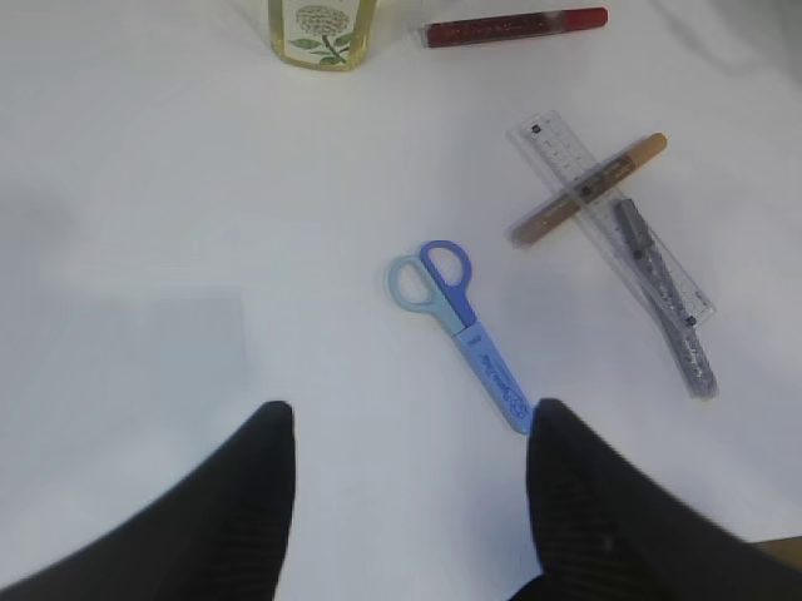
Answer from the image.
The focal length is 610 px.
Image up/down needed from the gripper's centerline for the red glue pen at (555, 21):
Up
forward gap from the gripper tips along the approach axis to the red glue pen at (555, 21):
35 cm
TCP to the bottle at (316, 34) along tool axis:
28 cm
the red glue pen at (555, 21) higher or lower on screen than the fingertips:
Higher
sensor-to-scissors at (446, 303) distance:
35 cm
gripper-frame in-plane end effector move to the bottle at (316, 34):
Left: 5 cm, up: 8 cm
